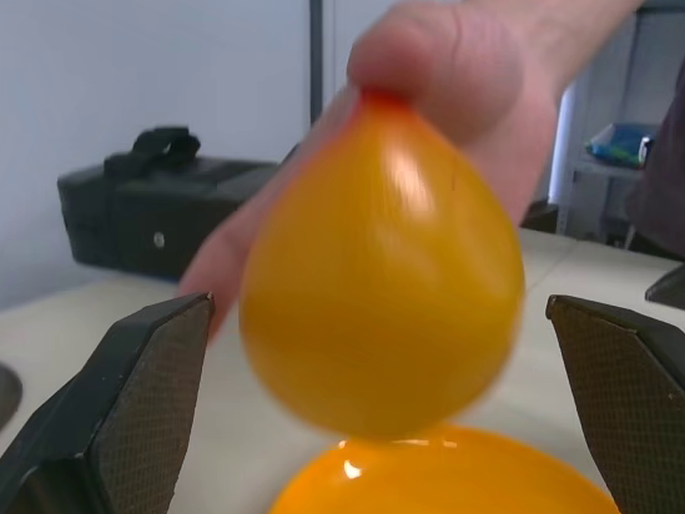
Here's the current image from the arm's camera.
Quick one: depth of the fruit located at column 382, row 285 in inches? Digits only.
3.3
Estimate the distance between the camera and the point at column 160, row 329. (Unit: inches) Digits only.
3.0
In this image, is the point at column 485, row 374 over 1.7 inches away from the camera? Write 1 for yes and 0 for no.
1
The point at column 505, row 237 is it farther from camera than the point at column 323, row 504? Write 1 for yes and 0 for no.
0
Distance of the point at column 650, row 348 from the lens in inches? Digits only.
2.8
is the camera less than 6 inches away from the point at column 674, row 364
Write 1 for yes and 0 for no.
1
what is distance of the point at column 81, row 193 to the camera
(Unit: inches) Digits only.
21.3
